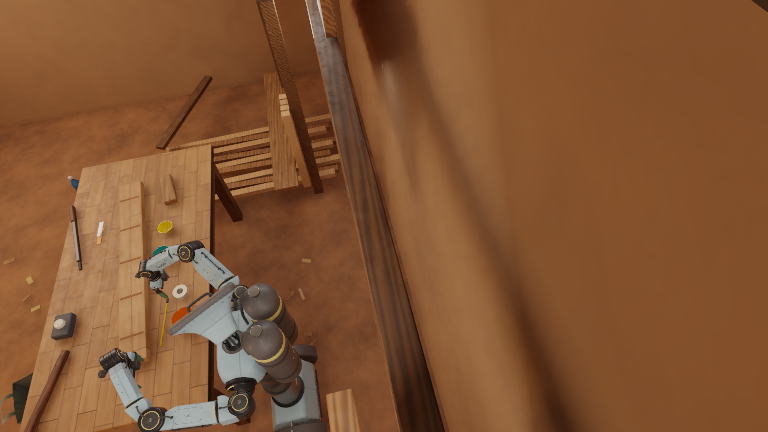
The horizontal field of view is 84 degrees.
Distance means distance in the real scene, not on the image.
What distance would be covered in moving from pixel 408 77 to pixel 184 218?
1.79 meters

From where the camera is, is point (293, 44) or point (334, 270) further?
point (293, 44)

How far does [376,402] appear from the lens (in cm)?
281.1

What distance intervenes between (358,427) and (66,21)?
14.579 ft

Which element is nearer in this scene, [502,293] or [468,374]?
[502,293]

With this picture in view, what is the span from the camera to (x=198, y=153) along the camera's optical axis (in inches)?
120.02

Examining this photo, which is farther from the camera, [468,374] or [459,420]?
[459,420]

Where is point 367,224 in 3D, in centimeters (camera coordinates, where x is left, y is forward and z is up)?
(4.0, 104.7, -2.1)

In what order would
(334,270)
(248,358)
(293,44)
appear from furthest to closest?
1. (293,44)
2. (334,270)
3. (248,358)

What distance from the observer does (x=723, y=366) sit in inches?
17.89

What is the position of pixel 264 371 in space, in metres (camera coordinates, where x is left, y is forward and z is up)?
(0.507, 1.823, -0.659)

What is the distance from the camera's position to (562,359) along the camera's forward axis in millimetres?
844

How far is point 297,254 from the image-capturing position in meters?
3.47

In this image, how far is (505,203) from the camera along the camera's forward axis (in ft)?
3.19

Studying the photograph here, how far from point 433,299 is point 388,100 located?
110.9 cm

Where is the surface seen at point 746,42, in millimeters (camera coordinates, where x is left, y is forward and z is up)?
(-304, 360, 145)

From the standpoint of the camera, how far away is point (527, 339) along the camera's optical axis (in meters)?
1.01

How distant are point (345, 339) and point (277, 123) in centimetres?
184.5

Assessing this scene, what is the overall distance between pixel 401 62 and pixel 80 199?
2.40m

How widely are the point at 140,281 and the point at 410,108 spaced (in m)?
1.81

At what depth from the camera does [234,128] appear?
4330 millimetres

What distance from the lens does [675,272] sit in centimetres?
49.5

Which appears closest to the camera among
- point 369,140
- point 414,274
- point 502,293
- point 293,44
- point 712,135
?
point 712,135
